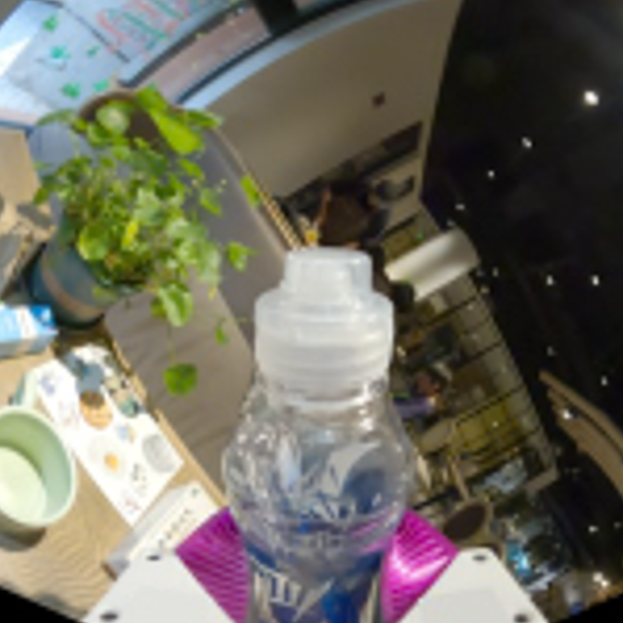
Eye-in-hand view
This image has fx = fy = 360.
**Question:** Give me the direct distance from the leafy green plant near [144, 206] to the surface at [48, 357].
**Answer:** Close to 8.4 inches.

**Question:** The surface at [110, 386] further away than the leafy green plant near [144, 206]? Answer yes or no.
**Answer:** Yes

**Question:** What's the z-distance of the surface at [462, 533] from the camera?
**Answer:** Estimated at 96.3 inches.

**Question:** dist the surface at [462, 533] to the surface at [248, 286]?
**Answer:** Just about 104.9 inches.

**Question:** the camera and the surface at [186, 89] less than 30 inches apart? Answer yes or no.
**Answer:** No

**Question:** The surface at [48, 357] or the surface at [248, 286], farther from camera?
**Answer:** The surface at [248, 286] sits farther back.

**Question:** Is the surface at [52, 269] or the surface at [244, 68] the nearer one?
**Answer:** The surface at [52, 269] is nearer the lens.

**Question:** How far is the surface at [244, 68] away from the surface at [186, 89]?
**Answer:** Best guess: 12.8 inches.

